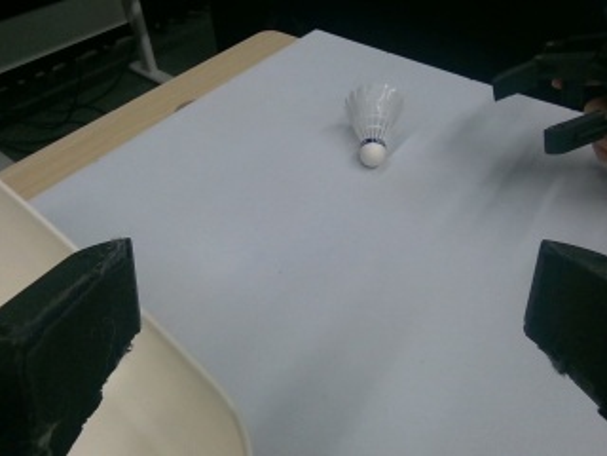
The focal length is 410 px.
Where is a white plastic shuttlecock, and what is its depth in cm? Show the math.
Position in the image: (374, 101)
Edges: (369, 84), (386, 148)
Span in pixels = sqrt((386 - 369)**2 + (148 - 84)**2) = 66 px
Real span ~ 7.1 cm
Depth = focal length * real span / span in pixels = 410 * 7.1 / 66 = 44.1 cm
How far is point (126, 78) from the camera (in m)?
1.901
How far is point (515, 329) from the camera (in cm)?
30.1
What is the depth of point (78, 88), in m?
1.851
